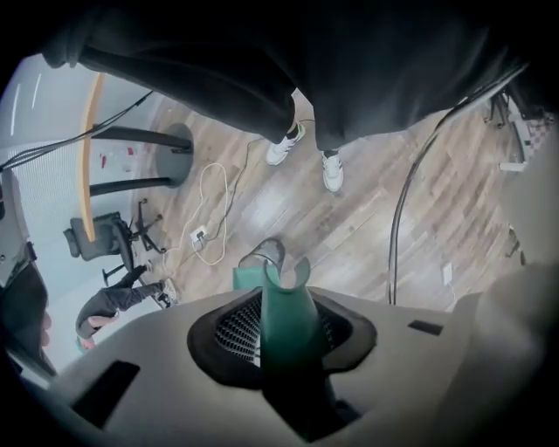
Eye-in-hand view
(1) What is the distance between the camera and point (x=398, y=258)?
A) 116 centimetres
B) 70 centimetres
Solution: B) 70 centimetres
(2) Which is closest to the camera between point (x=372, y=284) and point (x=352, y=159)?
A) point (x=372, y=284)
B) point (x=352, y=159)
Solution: B) point (x=352, y=159)
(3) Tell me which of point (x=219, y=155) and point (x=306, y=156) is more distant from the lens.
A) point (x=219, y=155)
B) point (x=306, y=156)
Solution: A) point (x=219, y=155)
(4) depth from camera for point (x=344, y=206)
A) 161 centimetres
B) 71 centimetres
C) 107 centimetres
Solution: B) 71 centimetres
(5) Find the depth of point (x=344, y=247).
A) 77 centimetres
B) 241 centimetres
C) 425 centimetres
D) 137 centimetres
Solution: A) 77 centimetres
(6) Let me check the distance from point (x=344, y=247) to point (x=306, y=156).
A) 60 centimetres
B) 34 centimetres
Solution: A) 60 centimetres
